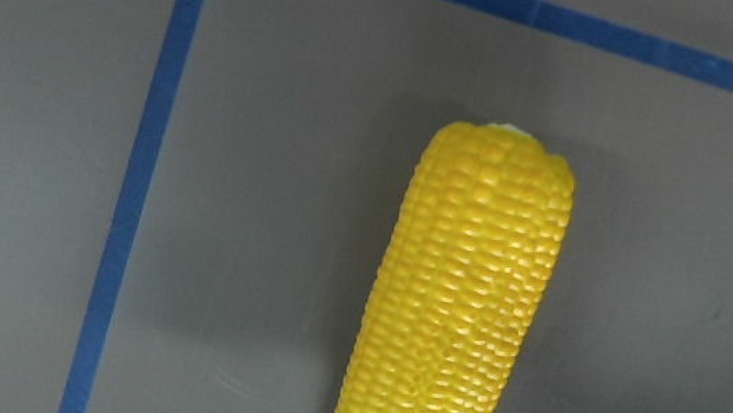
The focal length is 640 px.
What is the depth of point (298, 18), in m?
0.224
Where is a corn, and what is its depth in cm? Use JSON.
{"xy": [466, 266], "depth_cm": 18.7}
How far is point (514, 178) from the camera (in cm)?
18.4
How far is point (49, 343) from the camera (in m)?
0.238
